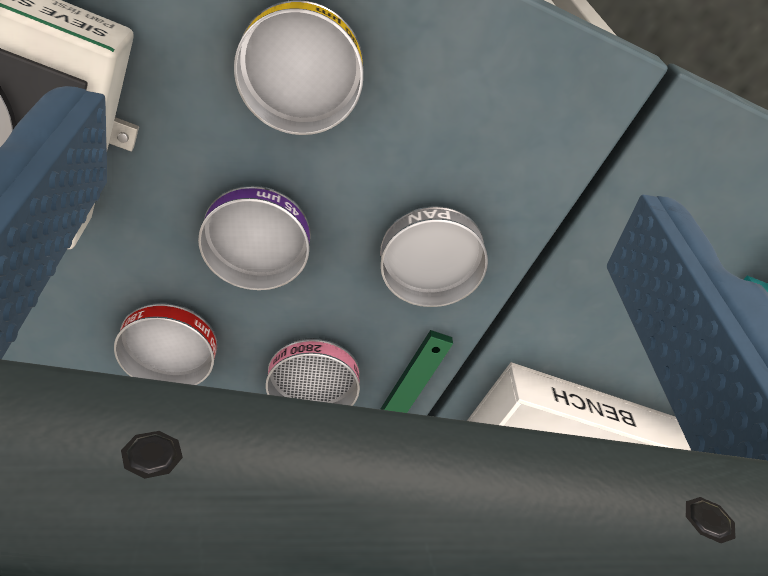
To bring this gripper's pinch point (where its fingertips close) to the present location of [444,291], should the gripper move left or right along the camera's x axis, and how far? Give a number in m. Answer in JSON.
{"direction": "right", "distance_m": 0.065}

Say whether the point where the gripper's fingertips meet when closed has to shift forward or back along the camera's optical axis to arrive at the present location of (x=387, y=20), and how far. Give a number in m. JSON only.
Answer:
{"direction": "forward", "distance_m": 0.441}

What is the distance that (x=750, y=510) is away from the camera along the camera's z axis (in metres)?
0.07

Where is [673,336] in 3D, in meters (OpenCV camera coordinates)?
(0.053, 0.009, 0.131)

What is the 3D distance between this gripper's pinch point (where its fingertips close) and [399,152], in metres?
0.53

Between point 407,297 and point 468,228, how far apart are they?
0.340ft

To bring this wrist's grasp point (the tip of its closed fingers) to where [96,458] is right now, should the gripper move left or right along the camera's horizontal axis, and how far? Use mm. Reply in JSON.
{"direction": "left", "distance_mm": 22}

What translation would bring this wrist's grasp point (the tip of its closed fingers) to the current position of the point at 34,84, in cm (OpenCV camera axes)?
(-26.7, -13.5, 39.5)

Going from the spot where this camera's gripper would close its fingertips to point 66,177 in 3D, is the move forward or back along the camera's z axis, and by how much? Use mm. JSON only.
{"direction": "back", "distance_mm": 32}

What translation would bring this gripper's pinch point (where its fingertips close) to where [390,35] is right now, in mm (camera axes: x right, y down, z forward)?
(7, -191, 448)

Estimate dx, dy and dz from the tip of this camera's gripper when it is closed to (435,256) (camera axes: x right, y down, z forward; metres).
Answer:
(0.054, -0.011, 0.575)

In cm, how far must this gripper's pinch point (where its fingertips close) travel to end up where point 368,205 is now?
55.1

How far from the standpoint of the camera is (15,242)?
10.2 centimetres

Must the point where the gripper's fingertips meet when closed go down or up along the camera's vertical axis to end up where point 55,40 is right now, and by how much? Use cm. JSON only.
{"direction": "up", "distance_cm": 16.3}

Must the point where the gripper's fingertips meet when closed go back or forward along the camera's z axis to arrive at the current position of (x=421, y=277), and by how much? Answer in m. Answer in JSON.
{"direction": "forward", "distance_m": 0.591}

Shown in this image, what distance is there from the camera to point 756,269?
755mm

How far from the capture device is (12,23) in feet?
1.72

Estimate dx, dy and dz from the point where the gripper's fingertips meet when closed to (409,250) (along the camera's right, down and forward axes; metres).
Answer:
(0.027, -0.017, 0.570)

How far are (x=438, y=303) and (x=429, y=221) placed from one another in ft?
0.34

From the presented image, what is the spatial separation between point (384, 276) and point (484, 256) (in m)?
0.10
